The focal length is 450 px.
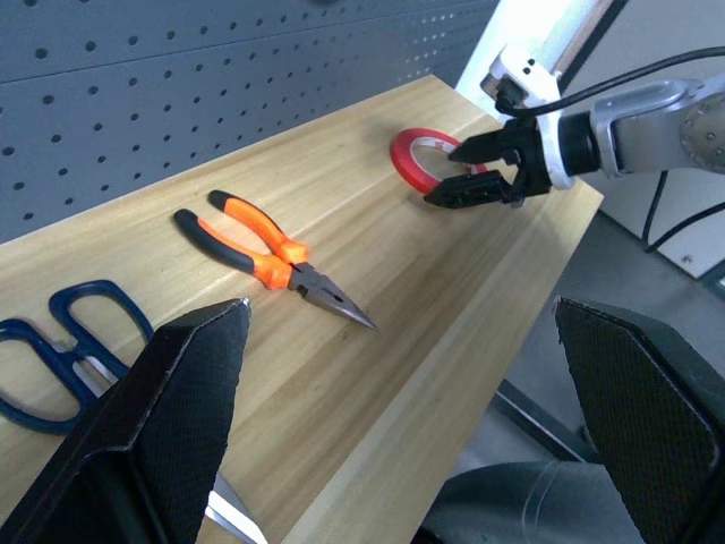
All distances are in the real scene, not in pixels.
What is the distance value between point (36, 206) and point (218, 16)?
165mm

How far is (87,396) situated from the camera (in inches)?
8.93

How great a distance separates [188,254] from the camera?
30.8 centimetres

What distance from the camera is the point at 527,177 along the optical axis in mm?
378

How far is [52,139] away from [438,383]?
28.5cm

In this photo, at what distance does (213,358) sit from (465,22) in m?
0.650

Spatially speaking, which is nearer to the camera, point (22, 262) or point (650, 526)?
point (650, 526)

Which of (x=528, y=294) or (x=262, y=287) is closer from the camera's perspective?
(x=262, y=287)

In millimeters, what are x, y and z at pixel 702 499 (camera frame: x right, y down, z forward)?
(47, 31, 60)

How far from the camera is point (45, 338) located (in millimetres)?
243

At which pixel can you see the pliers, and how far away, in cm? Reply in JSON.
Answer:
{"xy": [274, 272], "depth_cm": 31.0}

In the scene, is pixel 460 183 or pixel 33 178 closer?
pixel 33 178

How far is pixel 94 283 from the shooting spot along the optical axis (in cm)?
26.5

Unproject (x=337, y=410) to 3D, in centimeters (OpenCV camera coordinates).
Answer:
(-1.5, 8.4, 27.4)

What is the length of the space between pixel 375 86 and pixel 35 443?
46.6 cm

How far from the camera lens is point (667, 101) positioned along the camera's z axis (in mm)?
303

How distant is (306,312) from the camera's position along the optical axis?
31.2cm

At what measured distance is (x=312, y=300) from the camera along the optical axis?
1.035ft
